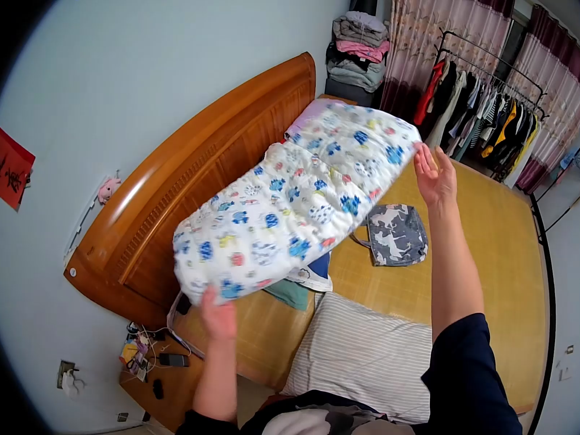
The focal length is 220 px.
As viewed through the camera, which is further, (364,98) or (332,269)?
(364,98)

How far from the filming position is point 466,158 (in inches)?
67.25

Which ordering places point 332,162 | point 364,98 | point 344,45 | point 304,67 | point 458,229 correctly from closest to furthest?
point 458,229
point 332,162
point 304,67
point 344,45
point 364,98

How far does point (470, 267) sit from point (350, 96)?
212.5 centimetres

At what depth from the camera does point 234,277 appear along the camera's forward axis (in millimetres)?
341

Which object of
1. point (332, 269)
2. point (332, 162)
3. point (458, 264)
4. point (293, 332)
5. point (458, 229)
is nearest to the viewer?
point (458, 264)

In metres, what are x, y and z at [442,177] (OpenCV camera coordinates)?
(0.271, -0.074, 0.329)

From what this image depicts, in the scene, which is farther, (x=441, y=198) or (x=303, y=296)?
(x=303, y=296)

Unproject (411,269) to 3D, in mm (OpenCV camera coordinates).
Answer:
(549, 241, 895)

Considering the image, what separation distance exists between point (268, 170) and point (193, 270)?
11.97 inches

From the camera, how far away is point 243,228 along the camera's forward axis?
38.9 centimetres

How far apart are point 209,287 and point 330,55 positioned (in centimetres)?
210.1

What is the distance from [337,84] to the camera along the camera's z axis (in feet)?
6.138

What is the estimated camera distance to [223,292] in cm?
34.4

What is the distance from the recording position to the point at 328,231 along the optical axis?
0.389 m

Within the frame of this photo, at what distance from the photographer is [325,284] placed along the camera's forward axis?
0.845m

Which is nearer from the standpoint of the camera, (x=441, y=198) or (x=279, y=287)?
(x=441, y=198)

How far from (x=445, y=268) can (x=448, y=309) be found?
6.6 centimetres

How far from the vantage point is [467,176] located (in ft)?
3.719

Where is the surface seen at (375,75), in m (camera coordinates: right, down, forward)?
(0.752, -1.335, 1.659)

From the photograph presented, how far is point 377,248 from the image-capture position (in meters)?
0.953

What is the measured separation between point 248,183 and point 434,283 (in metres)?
0.449

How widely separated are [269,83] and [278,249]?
3.152ft
